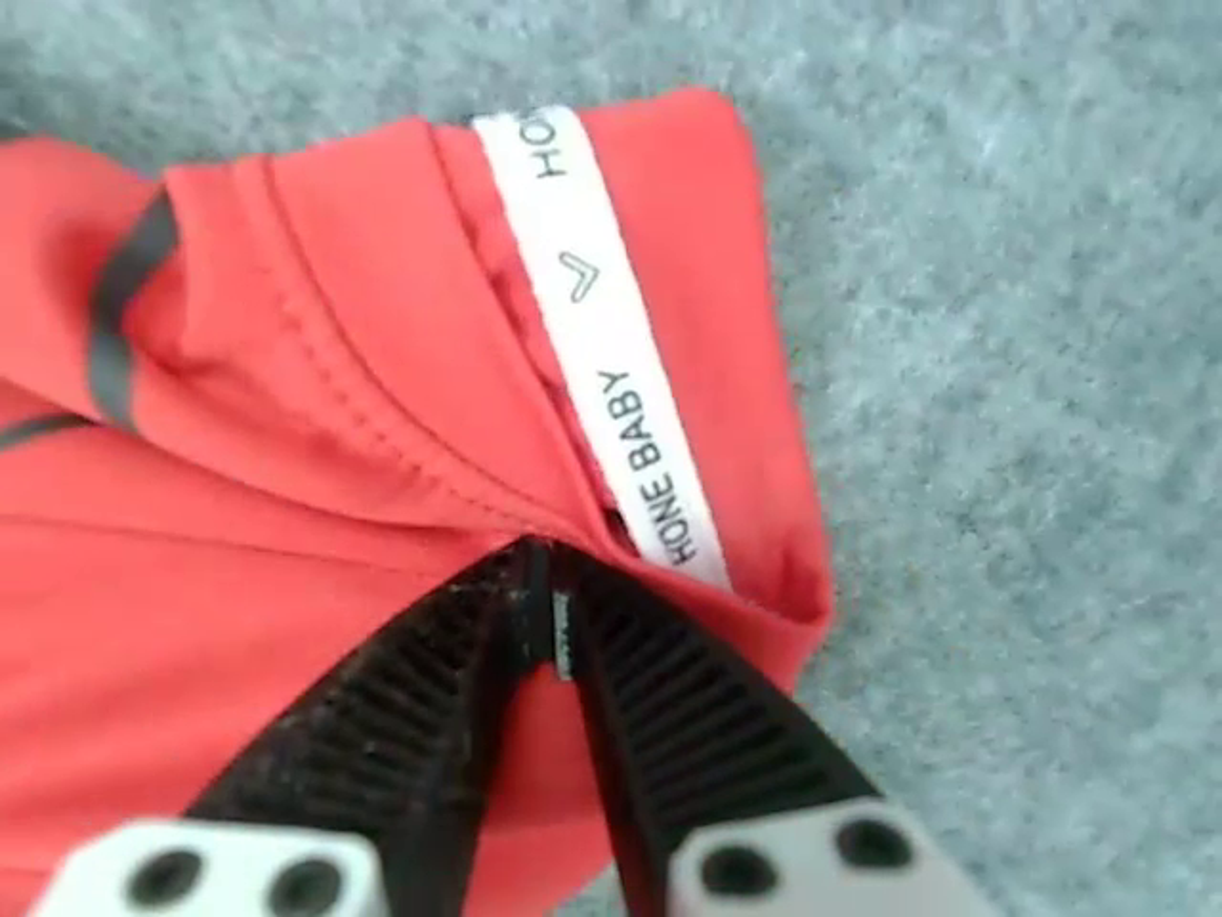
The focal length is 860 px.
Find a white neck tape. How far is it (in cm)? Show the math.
Position in the image: (611, 363)
Endpoints: (525, 117), (688, 574)
Size in pixels = √((688 - 525)² + (574 - 117)²) = 485 px
True size ≈ 6.3 cm
Distance from the camera = focal length · true size / size in pixels = 860 · 6.3 / 485 = 11.2 cm
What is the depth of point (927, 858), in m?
0.074
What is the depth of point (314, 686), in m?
0.097
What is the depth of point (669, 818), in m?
0.081
